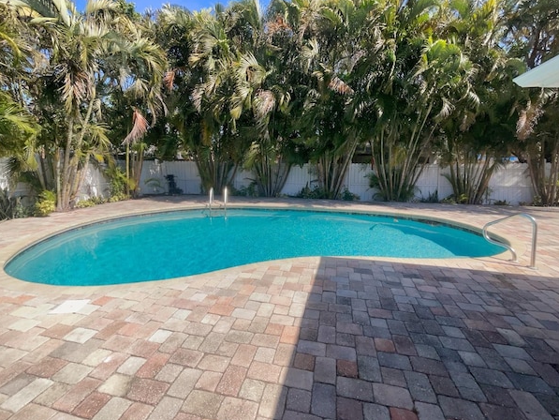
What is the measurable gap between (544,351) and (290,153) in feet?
29.4

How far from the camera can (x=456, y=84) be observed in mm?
8136

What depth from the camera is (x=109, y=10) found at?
807 cm

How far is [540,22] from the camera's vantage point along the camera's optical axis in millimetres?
8168

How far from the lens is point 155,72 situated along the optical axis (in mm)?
8350

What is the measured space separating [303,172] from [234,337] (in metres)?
9.65

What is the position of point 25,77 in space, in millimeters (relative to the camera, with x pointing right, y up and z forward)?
(-5974, 3122, 6618)

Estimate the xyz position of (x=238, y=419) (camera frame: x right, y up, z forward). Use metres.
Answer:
(-0.25, -1.27, 1.73)

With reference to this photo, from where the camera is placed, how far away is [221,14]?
9817 millimetres

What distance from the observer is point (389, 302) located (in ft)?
10.3

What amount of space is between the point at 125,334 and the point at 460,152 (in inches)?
442

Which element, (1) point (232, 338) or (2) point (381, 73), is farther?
(2) point (381, 73)

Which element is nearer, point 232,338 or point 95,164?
point 232,338

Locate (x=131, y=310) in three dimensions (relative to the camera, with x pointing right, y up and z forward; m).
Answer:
(-1.51, -1.03, 2.90)

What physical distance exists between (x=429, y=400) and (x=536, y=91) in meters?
9.83

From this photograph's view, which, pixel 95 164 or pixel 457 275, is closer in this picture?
pixel 457 275

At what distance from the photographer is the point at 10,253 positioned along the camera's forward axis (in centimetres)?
475

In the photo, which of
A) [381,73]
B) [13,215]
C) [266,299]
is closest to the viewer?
[266,299]

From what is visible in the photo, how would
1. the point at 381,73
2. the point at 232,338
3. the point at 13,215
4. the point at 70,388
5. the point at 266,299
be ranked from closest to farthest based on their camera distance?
the point at 70,388
the point at 232,338
the point at 266,299
the point at 13,215
the point at 381,73

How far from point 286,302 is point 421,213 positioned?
6790 mm

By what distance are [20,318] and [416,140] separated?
34.8 feet

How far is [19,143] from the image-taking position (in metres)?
5.12

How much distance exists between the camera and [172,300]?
313 centimetres
